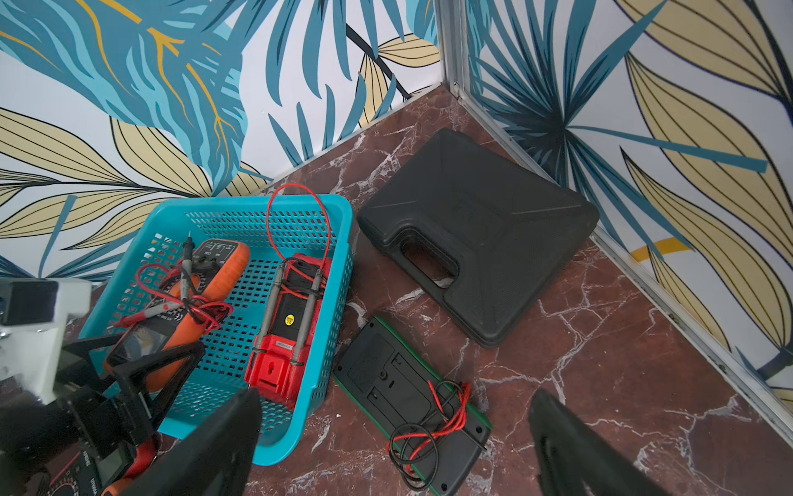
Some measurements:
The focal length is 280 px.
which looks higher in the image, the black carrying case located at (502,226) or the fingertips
the black carrying case located at (502,226)
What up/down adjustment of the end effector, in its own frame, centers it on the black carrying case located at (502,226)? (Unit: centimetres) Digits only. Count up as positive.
-3.7
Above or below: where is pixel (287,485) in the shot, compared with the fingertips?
below
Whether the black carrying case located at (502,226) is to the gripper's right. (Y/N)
Y
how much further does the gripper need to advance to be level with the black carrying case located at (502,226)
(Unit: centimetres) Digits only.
23.2
